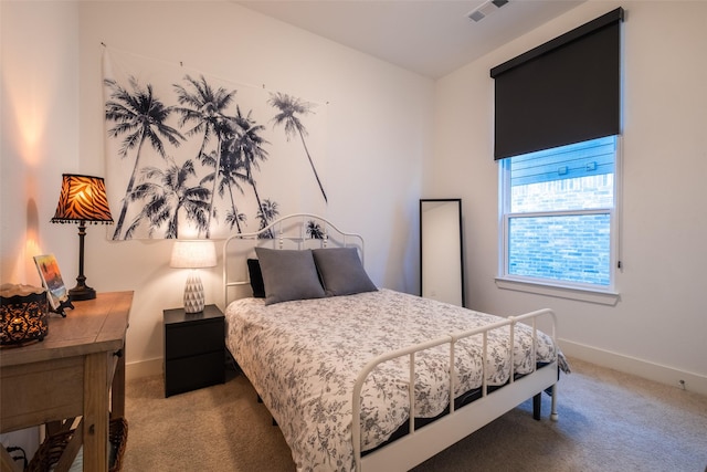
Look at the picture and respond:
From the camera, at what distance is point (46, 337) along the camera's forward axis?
89cm

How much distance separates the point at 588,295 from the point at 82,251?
3.63 meters

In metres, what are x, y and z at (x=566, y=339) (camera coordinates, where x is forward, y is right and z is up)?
(2.93, 1.95, -0.95)

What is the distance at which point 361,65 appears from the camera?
3553 millimetres

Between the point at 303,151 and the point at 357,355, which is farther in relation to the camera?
the point at 303,151

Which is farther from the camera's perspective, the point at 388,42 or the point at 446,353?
the point at 388,42

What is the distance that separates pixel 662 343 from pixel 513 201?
5.49 ft

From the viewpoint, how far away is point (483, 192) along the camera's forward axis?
11.8 ft

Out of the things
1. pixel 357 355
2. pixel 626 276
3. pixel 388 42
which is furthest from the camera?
pixel 388 42

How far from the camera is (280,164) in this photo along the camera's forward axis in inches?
118

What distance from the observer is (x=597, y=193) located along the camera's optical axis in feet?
9.04

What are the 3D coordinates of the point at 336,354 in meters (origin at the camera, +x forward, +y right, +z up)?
(1.42, -0.08, -0.53)

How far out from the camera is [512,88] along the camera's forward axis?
329cm

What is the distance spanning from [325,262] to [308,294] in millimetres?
380

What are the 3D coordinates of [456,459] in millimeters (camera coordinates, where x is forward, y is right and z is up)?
(1553, 503, -1087)

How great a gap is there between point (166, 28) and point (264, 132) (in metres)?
1.04

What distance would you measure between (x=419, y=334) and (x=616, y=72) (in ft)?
8.81

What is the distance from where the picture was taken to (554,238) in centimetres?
306

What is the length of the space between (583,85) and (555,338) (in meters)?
2.23

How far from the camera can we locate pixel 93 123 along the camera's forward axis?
2.26m

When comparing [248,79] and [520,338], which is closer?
[520,338]

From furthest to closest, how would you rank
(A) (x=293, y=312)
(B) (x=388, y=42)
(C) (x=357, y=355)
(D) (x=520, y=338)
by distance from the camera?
(B) (x=388, y=42) → (A) (x=293, y=312) → (D) (x=520, y=338) → (C) (x=357, y=355)

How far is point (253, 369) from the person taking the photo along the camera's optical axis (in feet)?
6.06
